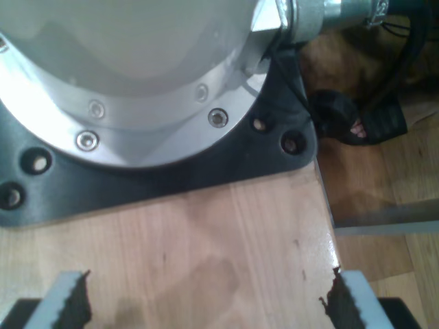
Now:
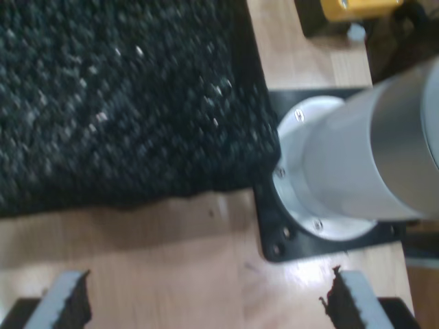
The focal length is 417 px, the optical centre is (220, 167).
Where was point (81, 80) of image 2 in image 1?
out of view
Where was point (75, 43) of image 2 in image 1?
out of view
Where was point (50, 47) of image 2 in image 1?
out of view
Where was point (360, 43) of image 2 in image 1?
out of view
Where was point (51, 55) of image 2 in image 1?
out of view
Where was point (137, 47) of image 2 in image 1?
out of view
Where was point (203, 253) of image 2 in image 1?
out of view
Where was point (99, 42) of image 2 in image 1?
out of view
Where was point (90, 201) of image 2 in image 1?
out of view
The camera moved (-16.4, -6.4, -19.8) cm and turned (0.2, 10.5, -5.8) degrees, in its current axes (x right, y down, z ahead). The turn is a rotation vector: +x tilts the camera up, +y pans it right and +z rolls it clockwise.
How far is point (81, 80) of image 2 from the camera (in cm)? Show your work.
In image 1: out of view, so can't triangulate
Depth ≈ 22.3 cm
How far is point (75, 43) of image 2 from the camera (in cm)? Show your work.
In image 1: out of view, so can't triangulate
Depth ≈ 22.7 cm
